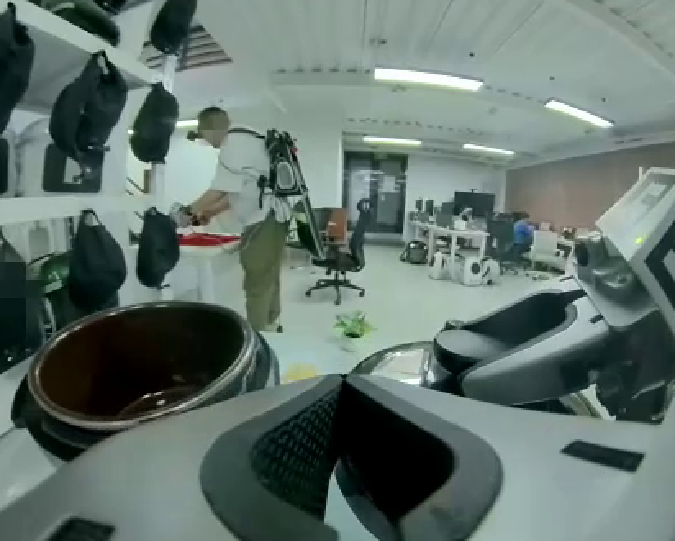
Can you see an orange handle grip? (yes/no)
No.
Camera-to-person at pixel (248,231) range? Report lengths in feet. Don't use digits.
Four feet.
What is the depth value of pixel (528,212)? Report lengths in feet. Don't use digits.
Fourteen feet.
